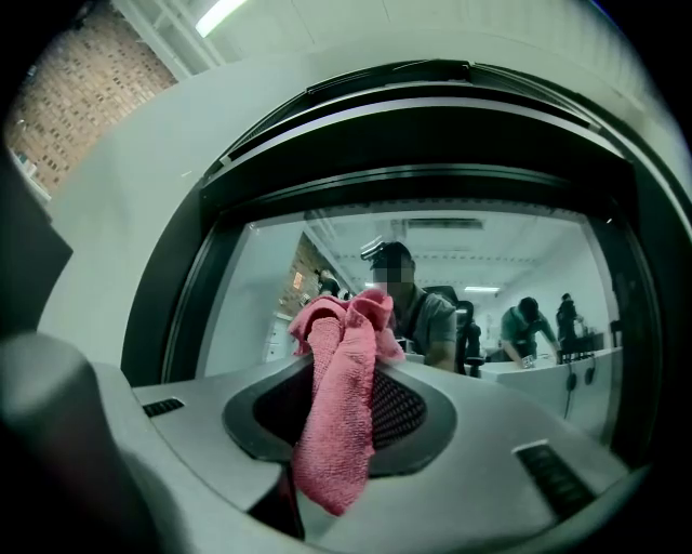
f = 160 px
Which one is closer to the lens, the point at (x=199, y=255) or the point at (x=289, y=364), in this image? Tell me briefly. Pretty sure it's the point at (x=289, y=364).
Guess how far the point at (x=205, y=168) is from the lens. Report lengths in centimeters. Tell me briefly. I'd estimate 28.5 cm.
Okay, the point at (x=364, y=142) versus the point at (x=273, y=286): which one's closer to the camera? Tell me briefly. The point at (x=364, y=142) is closer to the camera.
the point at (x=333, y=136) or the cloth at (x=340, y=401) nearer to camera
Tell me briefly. The cloth at (x=340, y=401) is nearer.
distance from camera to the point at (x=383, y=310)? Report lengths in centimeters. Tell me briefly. The depth is 10.8 cm.
